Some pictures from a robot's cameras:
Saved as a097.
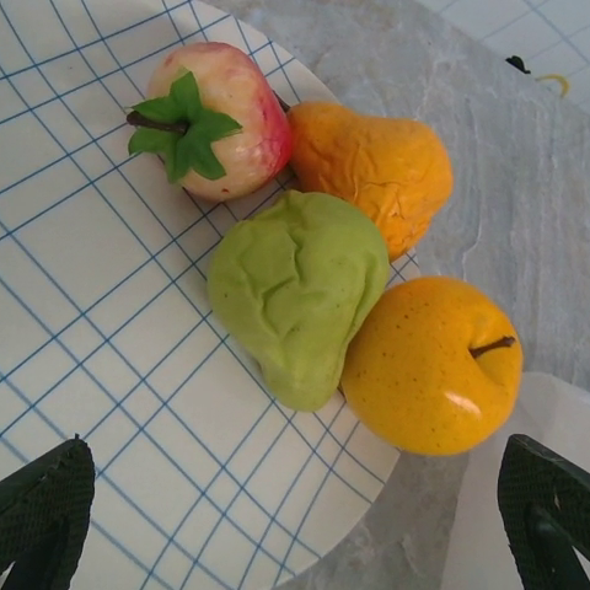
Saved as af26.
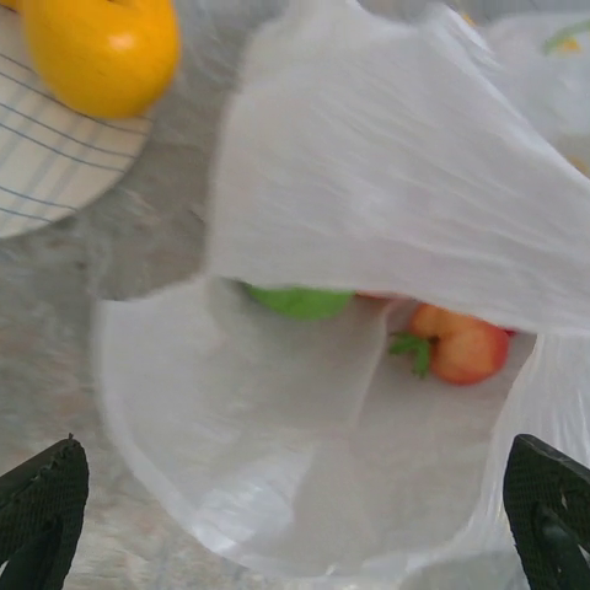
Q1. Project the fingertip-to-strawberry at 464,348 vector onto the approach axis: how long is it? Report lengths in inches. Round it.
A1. 6 inches

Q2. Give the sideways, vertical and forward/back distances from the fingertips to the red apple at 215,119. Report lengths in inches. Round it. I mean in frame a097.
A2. left 1 inch; up 2 inches; forward 4 inches

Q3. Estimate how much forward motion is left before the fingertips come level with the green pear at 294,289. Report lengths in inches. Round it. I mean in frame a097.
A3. 3 inches

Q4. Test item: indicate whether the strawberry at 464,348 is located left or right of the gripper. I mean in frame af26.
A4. right

